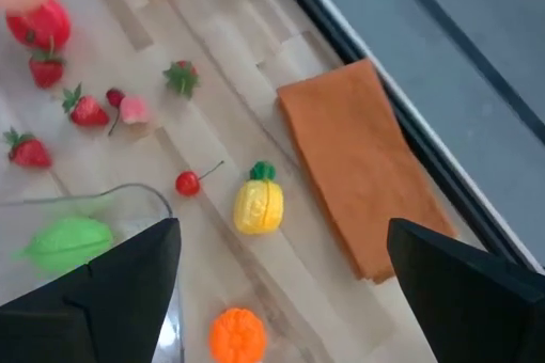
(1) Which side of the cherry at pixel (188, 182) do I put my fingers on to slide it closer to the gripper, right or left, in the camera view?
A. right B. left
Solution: B. left
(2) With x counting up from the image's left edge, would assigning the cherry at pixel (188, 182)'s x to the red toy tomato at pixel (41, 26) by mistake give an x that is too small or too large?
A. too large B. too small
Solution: A. too large
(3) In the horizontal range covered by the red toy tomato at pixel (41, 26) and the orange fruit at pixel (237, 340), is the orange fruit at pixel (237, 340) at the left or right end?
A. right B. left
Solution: A. right
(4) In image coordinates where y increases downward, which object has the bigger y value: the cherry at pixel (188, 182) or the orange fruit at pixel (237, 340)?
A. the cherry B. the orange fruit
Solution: B. the orange fruit
